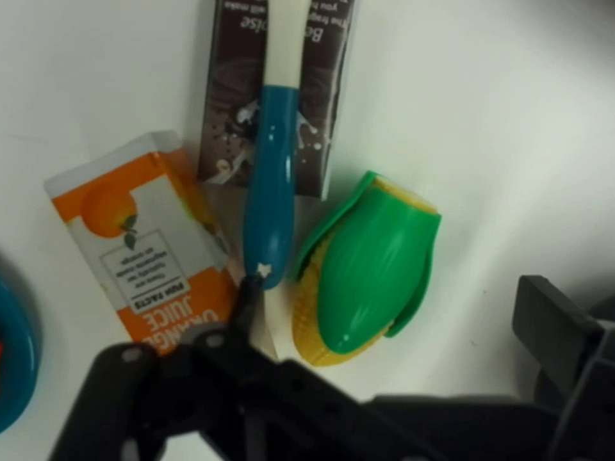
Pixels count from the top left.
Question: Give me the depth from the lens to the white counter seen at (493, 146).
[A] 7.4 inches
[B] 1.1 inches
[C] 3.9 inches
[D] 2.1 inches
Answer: A

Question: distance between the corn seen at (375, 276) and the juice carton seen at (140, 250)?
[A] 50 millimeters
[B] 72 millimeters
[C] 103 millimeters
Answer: B

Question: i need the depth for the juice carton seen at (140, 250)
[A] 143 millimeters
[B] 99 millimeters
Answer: A

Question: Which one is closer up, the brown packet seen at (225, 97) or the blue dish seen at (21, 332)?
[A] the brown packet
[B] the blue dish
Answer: A

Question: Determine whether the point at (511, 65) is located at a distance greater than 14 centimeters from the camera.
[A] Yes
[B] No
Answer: A

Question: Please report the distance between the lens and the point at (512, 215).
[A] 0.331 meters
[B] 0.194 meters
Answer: B

